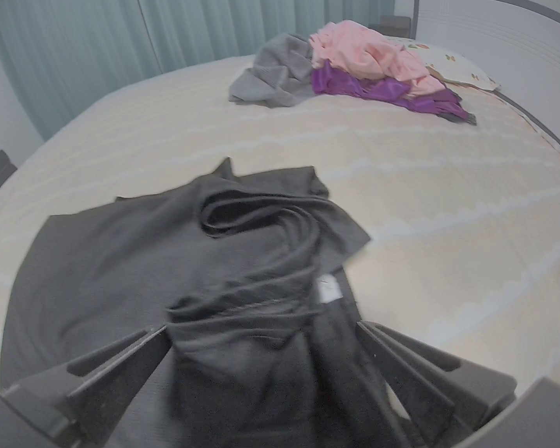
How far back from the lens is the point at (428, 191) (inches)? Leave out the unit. 6.6
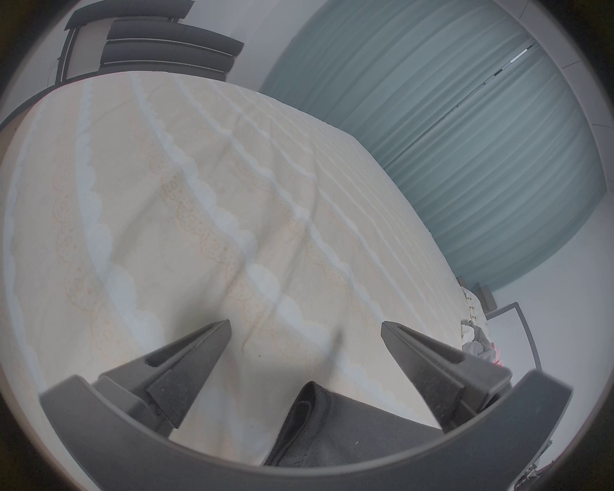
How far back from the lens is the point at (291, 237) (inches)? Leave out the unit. 5.5
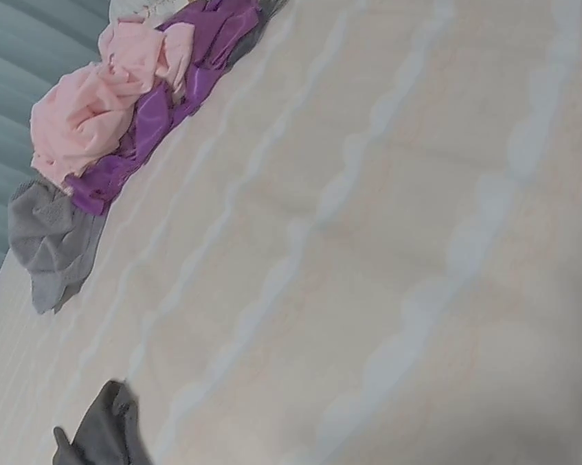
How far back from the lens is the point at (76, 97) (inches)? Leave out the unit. 13.3
